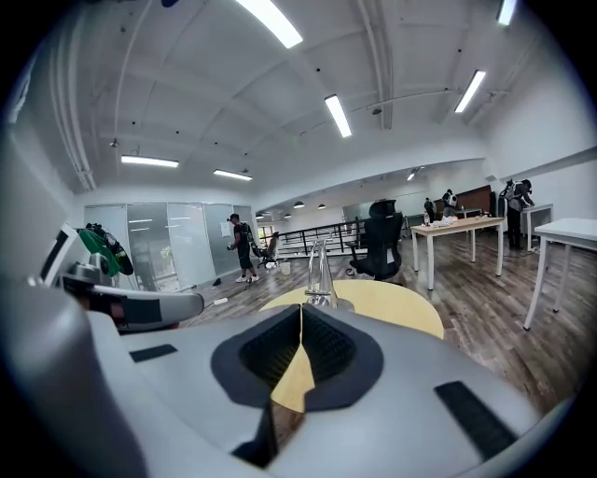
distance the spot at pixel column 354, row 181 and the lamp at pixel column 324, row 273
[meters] about 3.96 meters
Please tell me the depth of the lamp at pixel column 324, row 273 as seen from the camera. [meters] about 0.40 meters
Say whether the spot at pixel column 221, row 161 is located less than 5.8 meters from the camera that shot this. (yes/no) yes
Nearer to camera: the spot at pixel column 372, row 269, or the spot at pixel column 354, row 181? the spot at pixel column 372, row 269
